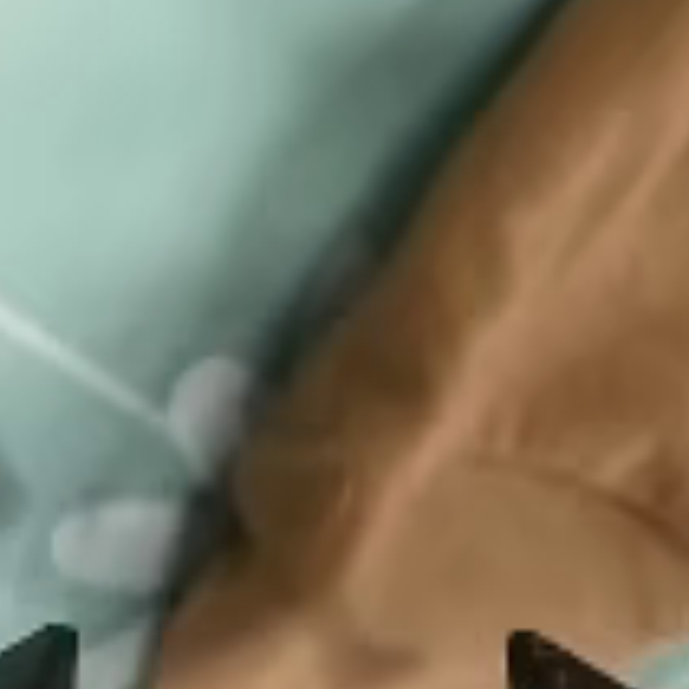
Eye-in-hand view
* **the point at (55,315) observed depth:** 162 millimeters
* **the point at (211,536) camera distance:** 204 millimeters
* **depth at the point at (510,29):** 185 millimeters
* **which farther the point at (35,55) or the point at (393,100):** the point at (393,100)
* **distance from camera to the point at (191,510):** 197 millimeters
